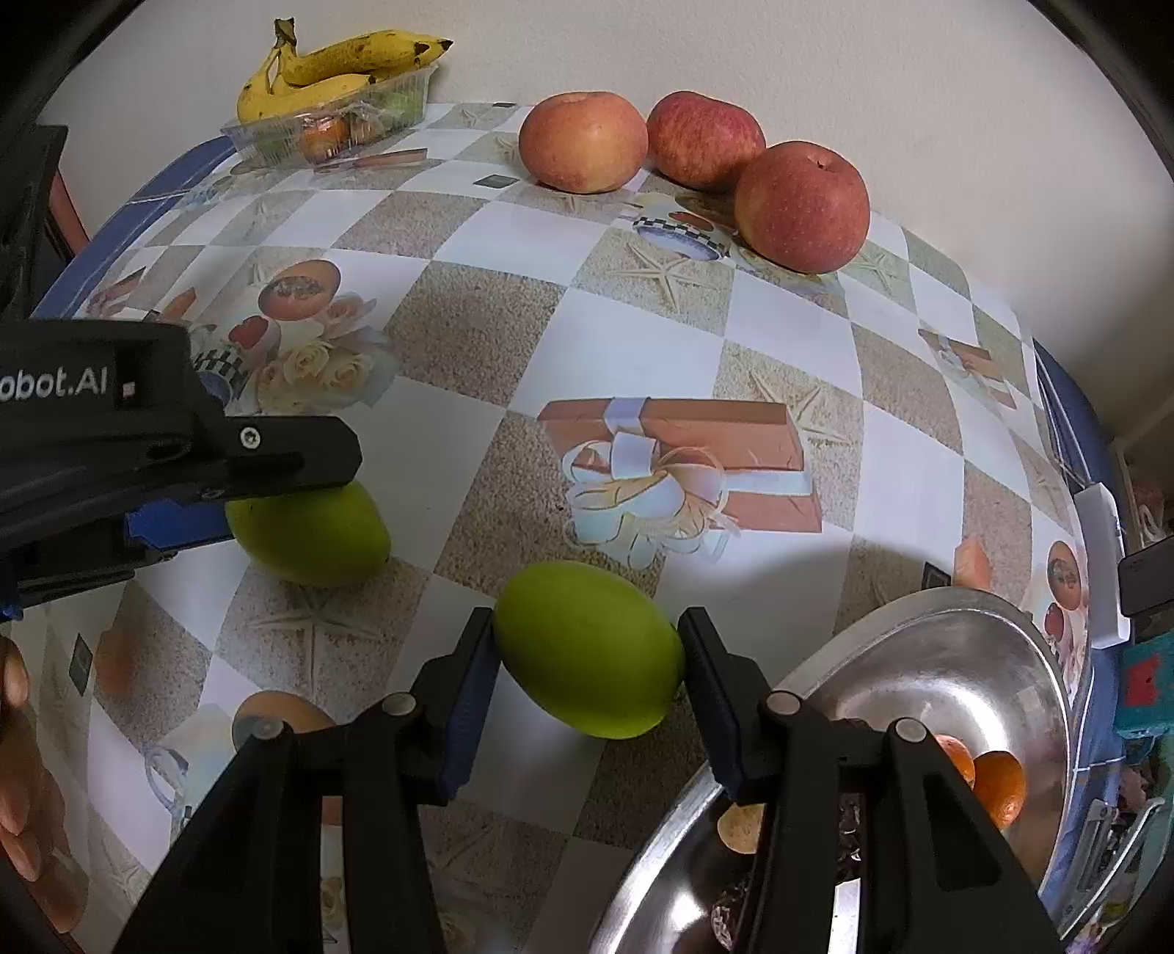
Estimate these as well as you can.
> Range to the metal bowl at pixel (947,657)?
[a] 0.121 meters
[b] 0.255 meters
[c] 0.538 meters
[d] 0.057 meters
a
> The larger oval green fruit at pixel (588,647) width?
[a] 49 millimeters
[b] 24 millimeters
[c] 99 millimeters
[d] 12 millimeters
a
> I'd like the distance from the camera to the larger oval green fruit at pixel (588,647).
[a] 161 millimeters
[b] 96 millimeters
b
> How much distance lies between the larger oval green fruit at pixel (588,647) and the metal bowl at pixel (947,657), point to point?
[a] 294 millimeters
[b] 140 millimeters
b
